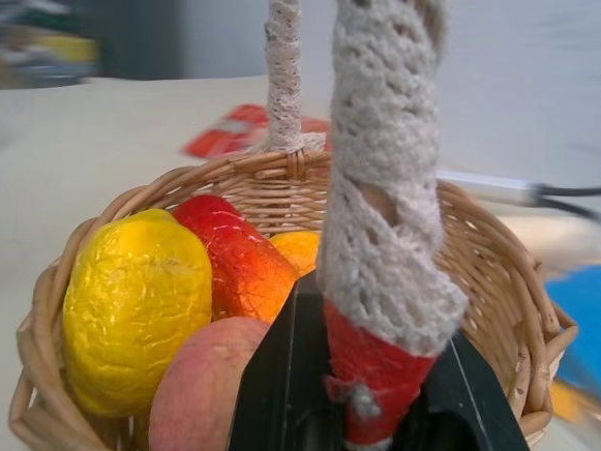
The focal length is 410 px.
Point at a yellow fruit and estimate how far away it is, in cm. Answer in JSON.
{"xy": [139, 292], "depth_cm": 13.1}
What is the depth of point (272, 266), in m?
0.179
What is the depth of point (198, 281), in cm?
14.6
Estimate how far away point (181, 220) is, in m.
0.194
